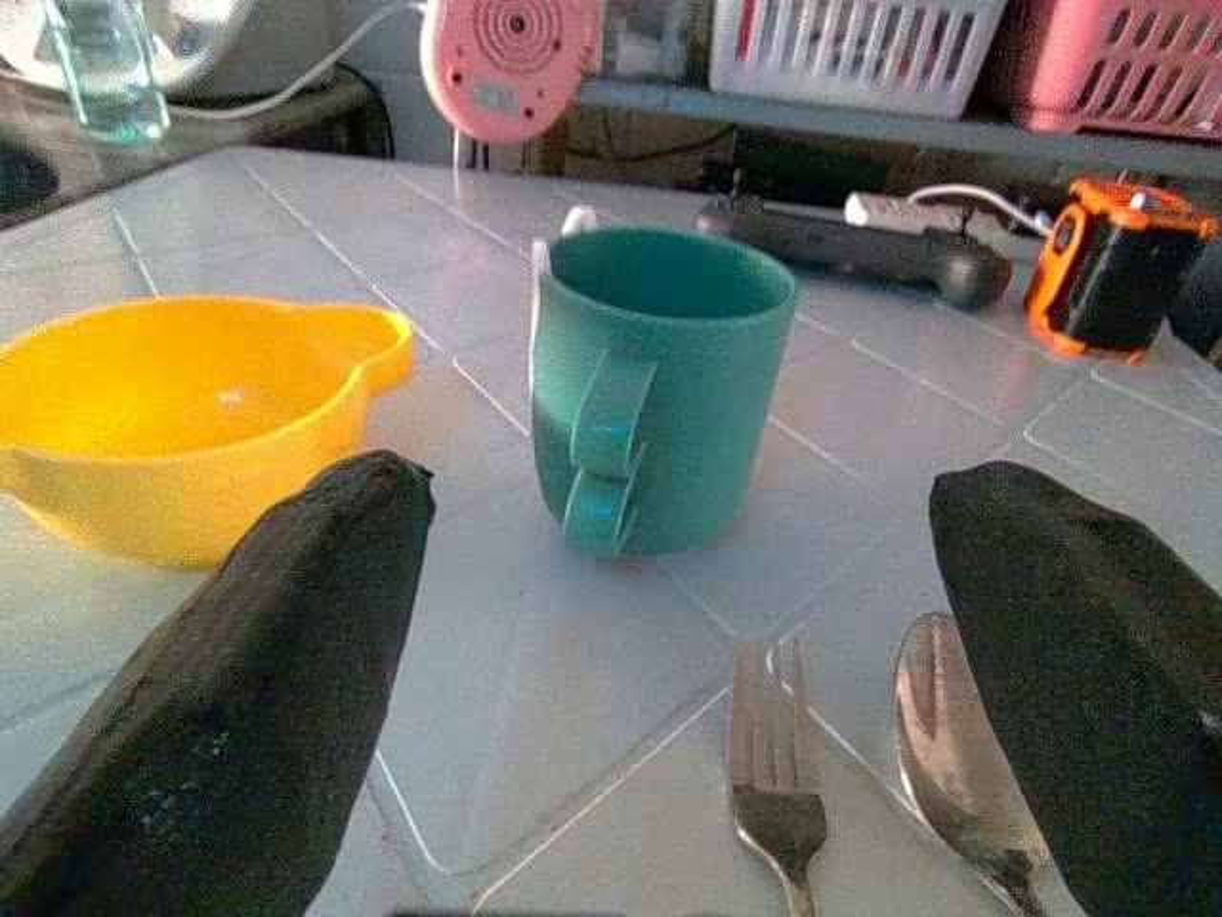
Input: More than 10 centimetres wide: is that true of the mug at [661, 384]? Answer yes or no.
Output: no
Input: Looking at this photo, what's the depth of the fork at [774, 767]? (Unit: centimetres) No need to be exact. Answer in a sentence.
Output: Looking through the camera, the fork at [774, 767] is about 18 centimetres away.
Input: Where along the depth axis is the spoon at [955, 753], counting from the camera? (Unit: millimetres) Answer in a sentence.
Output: The camera is separated from the spoon at [955, 753] by 180 millimetres.
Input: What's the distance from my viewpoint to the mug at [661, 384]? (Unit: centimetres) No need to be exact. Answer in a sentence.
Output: In this image, the depth of the mug at [661, 384] is roughly 20 centimetres.
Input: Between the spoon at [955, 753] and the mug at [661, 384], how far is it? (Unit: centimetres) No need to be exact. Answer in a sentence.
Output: The vector from the mug at [661, 384] to the spoon at [955, 753] has a length of 11 centimetres.
